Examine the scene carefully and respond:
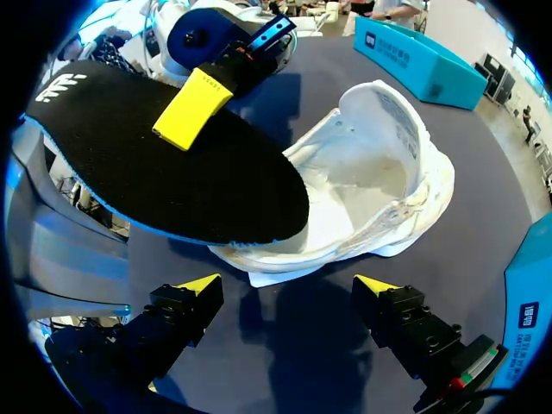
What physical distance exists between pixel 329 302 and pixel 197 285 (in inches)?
5.50

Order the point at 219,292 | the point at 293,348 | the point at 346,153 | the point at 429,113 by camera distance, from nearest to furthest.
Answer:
the point at 219,292
the point at 346,153
the point at 293,348
the point at 429,113

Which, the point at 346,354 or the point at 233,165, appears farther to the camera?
the point at 346,354

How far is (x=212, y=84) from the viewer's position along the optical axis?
0.224 ft

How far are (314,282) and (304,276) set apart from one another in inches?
0.51

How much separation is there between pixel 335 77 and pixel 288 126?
213mm

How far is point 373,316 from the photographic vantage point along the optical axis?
0.080m

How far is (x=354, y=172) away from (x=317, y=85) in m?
0.285

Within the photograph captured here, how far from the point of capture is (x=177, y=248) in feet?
0.688

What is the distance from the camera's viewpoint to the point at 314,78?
1.070ft

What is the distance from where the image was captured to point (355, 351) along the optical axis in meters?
0.145

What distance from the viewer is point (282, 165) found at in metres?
0.112

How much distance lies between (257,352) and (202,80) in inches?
9.38

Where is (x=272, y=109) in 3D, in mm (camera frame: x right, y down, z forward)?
(-29, -187, 290)

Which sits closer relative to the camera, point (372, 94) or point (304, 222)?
point (372, 94)

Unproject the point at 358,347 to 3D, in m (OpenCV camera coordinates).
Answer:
(0.076, 0.147, 0.147)

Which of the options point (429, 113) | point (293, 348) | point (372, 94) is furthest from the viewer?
point (429, 113)

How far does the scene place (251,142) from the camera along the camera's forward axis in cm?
10.0

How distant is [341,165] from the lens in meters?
0.144

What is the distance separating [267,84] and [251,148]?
34.7cm

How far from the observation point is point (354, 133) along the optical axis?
0.111 metres

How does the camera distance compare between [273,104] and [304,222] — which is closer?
[304,222]

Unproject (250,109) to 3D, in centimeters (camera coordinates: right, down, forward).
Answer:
(-7.1, -19.5, 29.9)
